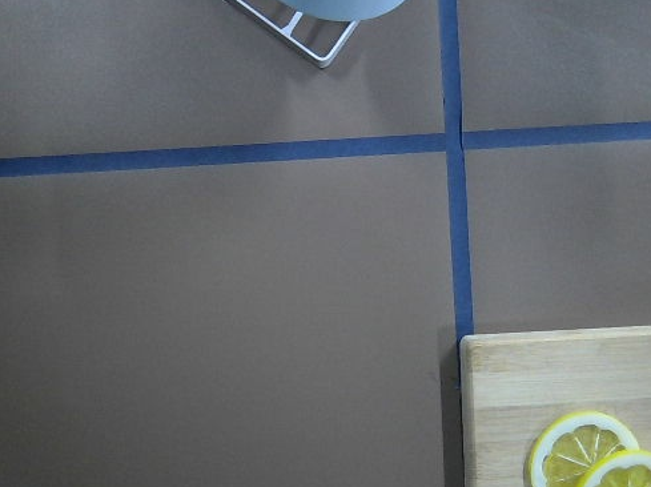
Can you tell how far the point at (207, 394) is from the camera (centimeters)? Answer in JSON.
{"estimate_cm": 33.4}
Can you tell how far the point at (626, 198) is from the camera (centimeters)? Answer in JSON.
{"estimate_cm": 33.9}
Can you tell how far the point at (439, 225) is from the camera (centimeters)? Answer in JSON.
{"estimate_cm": 33.7}
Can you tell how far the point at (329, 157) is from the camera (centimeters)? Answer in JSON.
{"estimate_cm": 33.6}
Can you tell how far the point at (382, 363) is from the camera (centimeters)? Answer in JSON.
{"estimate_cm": 33.6}
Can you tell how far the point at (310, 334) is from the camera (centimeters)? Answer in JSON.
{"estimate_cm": 33.5}
